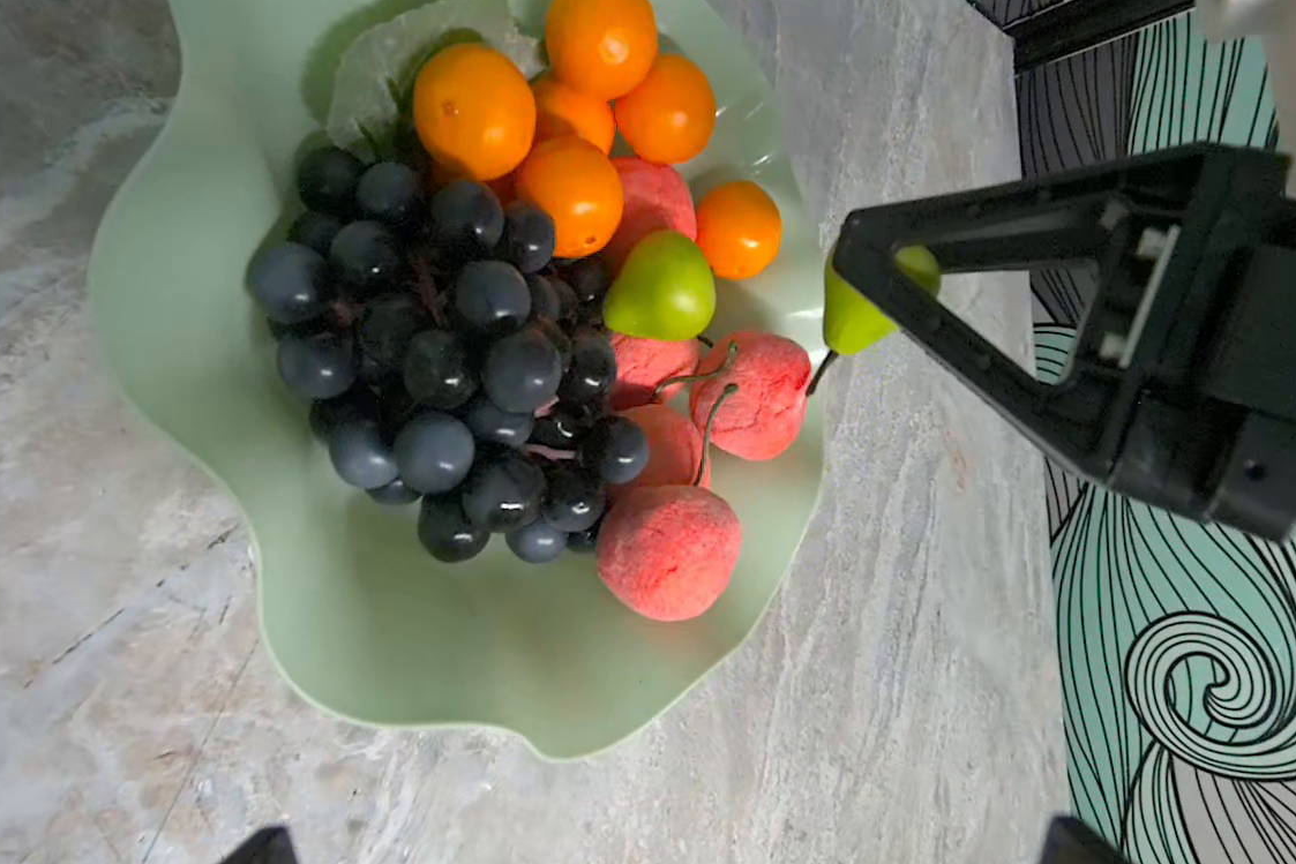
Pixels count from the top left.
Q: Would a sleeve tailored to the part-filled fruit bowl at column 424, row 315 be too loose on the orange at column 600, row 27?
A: Yes
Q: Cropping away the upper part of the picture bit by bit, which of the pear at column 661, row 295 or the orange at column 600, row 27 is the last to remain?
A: The pear
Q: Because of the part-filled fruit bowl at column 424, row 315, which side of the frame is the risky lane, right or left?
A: Left
